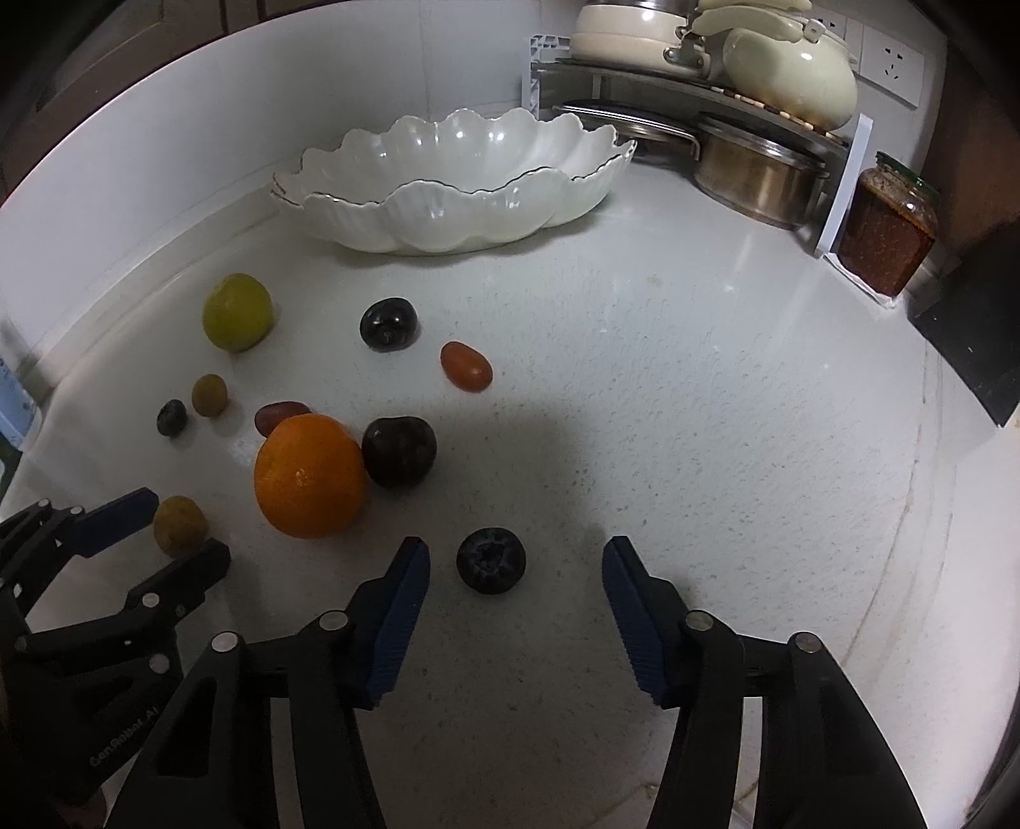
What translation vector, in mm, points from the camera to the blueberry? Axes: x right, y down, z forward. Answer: (-8, 38, 119)
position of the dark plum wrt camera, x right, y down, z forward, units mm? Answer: (-41, 5, 134)
